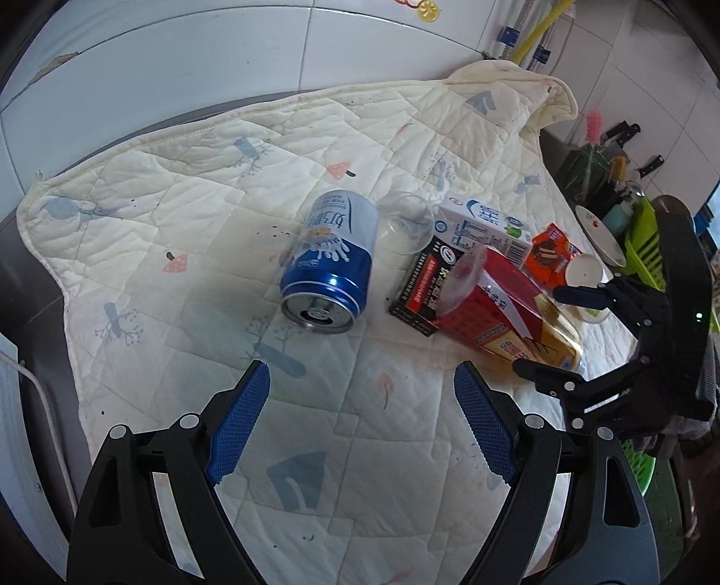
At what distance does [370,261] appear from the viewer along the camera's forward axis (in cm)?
21.3

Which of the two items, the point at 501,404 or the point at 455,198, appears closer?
the point at 501,404

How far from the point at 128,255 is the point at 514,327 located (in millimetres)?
351

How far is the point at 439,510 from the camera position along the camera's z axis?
154 millimetres

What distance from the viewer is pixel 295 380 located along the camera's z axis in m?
0.193

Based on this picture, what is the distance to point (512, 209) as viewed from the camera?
400mm

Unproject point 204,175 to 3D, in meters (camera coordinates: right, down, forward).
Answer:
(-0.153, -0.112, 0.222)

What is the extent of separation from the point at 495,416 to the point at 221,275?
0.763 ft

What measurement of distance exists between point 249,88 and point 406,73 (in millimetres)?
226

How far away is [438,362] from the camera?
226 millimetres

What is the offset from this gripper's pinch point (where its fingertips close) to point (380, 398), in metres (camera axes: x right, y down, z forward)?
(0.014, 0.046, 0.069)

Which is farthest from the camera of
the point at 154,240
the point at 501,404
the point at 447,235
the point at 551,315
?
the point at 447,235

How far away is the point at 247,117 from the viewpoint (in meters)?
0.204

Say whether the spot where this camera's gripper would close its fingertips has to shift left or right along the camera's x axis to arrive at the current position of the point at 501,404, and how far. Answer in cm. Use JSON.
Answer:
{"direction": "right", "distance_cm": 4.8}

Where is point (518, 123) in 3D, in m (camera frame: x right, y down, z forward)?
(0.240, -0.257, 0.321)

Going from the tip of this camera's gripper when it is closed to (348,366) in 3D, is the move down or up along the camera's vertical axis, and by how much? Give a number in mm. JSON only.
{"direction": "down", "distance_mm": 24}

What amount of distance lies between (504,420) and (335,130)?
31.7 centimetres

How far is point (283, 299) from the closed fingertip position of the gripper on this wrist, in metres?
0.083

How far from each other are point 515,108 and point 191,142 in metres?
0.428

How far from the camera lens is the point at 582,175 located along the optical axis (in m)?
0.542

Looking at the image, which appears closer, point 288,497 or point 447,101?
point 288,497

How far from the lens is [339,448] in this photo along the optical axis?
6.74 inches

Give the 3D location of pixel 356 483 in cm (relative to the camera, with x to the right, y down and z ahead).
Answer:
(-0.4, 13.4, 15.8)

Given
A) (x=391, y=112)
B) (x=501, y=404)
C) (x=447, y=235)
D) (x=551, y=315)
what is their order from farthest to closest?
(x=391, y=112) → (x=447, y=235) → (x=551, y=315) → (x=501, y=404)

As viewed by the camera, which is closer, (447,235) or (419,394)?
(419,394)

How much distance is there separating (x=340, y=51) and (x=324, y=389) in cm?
34.9

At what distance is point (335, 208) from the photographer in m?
0.214
